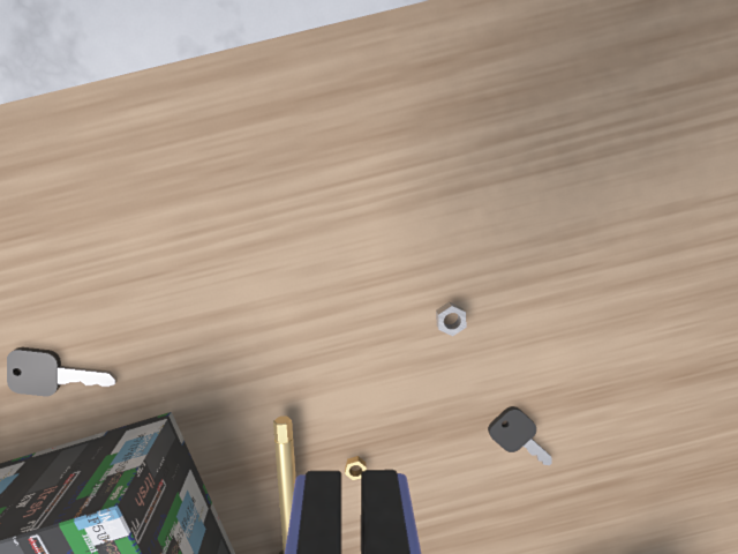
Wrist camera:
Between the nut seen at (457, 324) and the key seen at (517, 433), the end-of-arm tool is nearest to the nut.
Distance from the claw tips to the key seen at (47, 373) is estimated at 178 mm.
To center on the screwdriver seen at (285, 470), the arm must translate left.
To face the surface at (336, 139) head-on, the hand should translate 4 mm to the left and 94 mm up.
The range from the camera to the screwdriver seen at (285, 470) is 255 mm.
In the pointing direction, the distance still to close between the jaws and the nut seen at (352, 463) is 116 mm.
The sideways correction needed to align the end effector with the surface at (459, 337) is 54 mm to the right.
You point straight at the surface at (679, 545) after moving 184 mm to the right and 125 mm down.
